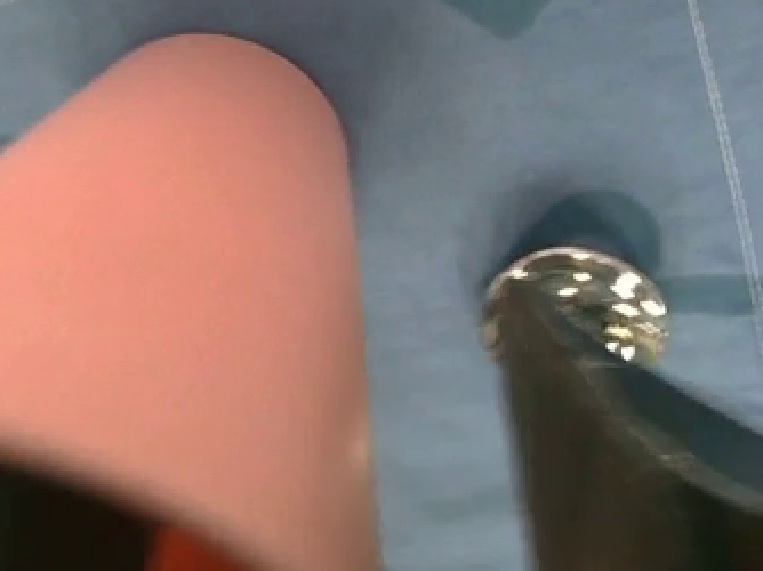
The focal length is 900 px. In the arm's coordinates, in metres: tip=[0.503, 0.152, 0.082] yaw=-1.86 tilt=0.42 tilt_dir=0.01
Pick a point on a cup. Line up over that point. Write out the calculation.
Cup: pixel (135, 277)
Where the gripper would land: (376, 150)
Error right in the picture ≈ -0.018 m
Error up in the picture ≈ 0.027 m, after correcting for the viewing angle (in raw pixels, the point is below the landing spot)
Picture right, in the arm's axes = (cos(yaw), sin(yaw)) = (cos(-1.86), sin(-1.86)) = (-0.285, -0.958)
Picture up, in the arm's axes = (-sin(yaw), cos(yaw)) = (0.958, -0.285)
Move = error right × picture right + error up × picture up = -0.018 × (-0.285, -0.958) + 0.027 × (0.958, -0.285) = (0.031, 0.010) m
New position = tip + move = (0.503, 0.152) + (0.031, 0.010) = (0.534, 0.162) m
Distance to move = √(0.031² + 0.010²) = 0.033 m
Lined up to begin with (within 0.02 m)? 0.033 ≥ 0.02, so no
